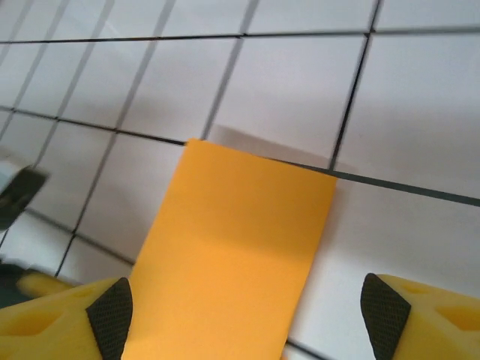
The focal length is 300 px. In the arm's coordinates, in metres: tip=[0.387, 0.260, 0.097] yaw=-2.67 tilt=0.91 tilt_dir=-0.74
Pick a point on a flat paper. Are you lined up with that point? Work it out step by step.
Flat paper: pixel (240, 248)
Where the gripper would land if lowered straight down: (309, 293)
Error right in the picture ≈ -0.036 m
Error up in the picture ≈ 0.026 m
Picture right, in the arm's axes = (cos(yaw), sin(yaw)) = (cos(-2.67), sin(-2.67)) = (-0.891, -0.454)
Picture up, in the arm's axes = (-sin(yaw), cos(yaw)) = (0.454, -0.891)
Move = error right × picture right + error up × picture up = -0.036 × (-0.891, -0.454) + 0.026 × (0.454, -0.891) = (0.044, -0.007) m
Goal = tip + move = (0.387, 0.260) + (0.044, -0.007) = (0.431, 0.253) m
Distance to move = √(0.044² + (-0.007)²) = 0.045 m
Lined up (within 0.02 m)? 0.045 ≥ 0.02, so no
